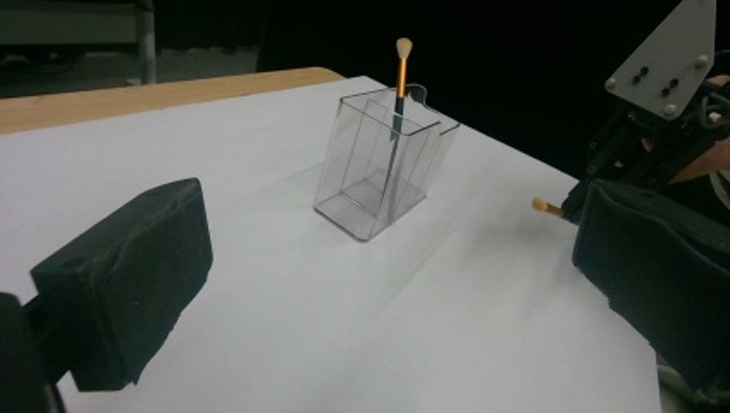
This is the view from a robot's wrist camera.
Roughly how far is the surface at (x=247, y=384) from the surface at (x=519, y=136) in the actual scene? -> About 105.1 cm.
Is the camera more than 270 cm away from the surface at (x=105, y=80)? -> Nope.
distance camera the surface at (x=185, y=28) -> About 226.8 cm.
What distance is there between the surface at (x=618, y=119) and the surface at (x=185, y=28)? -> About 256.4 cm.
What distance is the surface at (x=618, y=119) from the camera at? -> About 31.8 cm.
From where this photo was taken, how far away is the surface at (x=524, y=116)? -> About 104.3 cm.
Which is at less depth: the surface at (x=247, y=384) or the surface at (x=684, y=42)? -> The surface at (x=247, y=384).
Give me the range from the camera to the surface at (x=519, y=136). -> About 106.9 cm.
